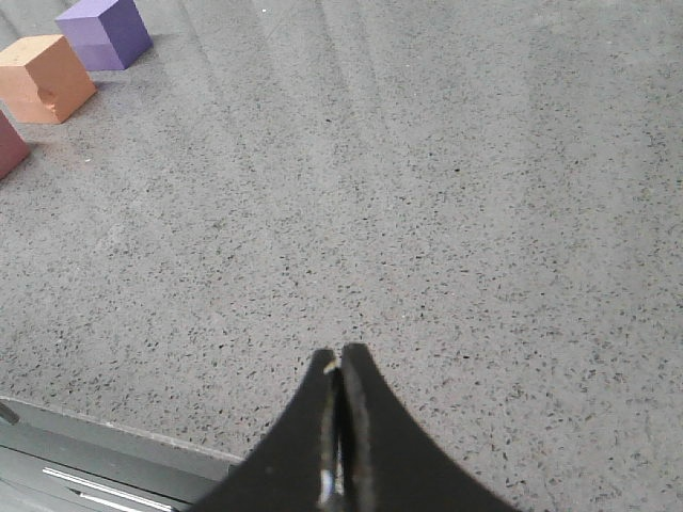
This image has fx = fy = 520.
The actual distance between the spot at (124, 21) and the spot at (434, 416) is close to 53.6 cm.
Relative to the camera, the spot at (367, 58) sits at a depth of 49.2 cm.
The actual distance between the spot at (367, 58) and the spot at (466, 184) is close to 20.8 cm.
